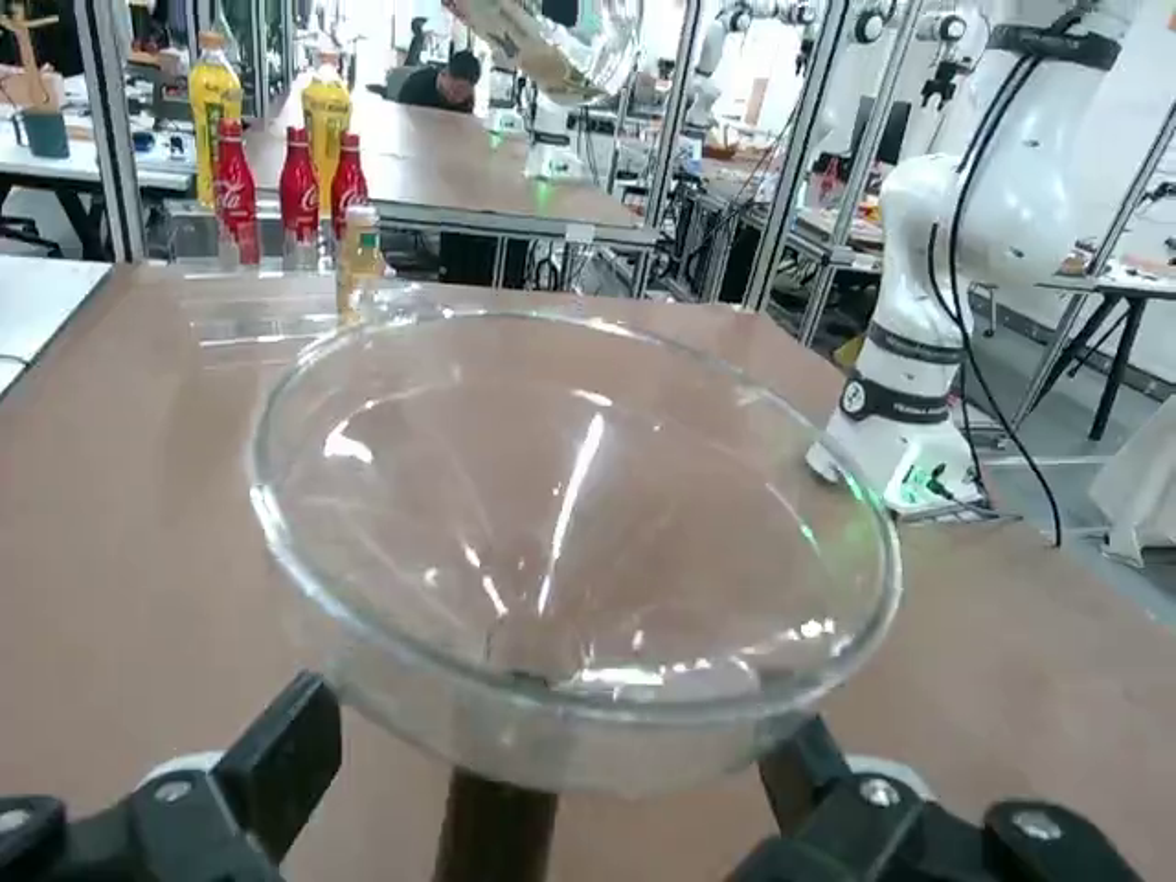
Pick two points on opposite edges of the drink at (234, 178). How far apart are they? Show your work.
Physical size ≈ 18.0 cm
Endpoints: (231, 119), (239, 263)
Apparent size = √((239 - 231)² + (263 - 119)²) = 144 px
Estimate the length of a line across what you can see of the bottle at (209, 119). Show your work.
Physical size ≈ 5.6 cm
Endpoints: (193, 119), (239, 119)
Apparent size = 239 - 193 = 46 px
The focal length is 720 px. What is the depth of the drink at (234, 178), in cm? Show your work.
Depth = focal length · physical size / apparent size = 720 · 18.0 / 144 = 90.0 cm
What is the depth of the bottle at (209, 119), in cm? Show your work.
Depth = focal length · physical size / apparent size = 720 · 5.6 / 46 = 87.7 cm
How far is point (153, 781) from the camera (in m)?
0.097
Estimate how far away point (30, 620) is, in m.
0.515
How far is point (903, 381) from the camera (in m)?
0.813
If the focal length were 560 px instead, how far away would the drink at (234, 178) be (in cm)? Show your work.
Depth = focal length · physical size / apparent size = 560 · 18.0 / 144 = 70.0 cm
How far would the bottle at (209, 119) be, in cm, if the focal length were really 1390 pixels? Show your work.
Depth = focal length · physical size / apparent size = 1390 · 5.6 / 46 = 169.2 cm
